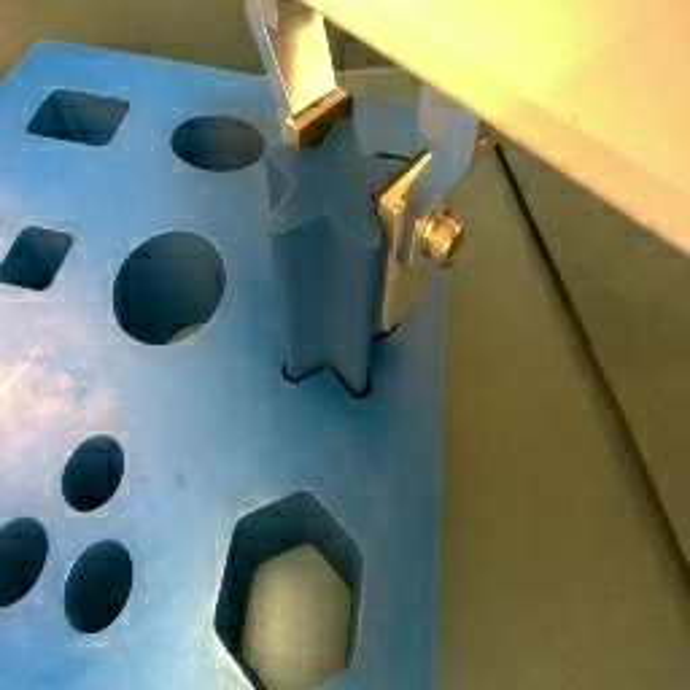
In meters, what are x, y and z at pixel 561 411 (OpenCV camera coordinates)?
(0.107, 0.024, 0.200)

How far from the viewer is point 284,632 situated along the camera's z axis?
0.156 metres

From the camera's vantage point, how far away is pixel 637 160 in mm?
75

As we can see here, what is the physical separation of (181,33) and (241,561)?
25.5cm

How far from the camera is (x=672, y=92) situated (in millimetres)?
72

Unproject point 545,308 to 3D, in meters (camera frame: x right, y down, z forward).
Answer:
(0.112, -0.015, 0.225)

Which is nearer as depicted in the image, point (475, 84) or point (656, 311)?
point (475, 84)

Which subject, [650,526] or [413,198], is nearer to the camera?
[413,198]

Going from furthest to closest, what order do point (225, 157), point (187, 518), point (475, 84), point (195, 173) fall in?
point (225, 157) > point (195, 173) > point (187, 518) > point (475, 84)

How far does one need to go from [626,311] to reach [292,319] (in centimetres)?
16.1

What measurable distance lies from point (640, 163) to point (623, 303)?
0.501 ft

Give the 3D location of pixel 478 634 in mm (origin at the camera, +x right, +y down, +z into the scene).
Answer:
(54, 83, 159)

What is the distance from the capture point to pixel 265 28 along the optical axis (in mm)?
147

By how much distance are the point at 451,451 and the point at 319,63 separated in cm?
13.4

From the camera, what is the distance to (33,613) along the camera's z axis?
135 millimetres

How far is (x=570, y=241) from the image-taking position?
0.226 m

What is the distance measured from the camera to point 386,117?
27.4 centimetres

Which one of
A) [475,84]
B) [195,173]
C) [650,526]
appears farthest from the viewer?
[195,173]

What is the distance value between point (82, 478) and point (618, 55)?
7.69 inches

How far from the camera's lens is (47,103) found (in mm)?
260

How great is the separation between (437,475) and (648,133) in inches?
4.54

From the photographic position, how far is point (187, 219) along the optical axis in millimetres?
220

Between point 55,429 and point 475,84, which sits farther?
point 55,429
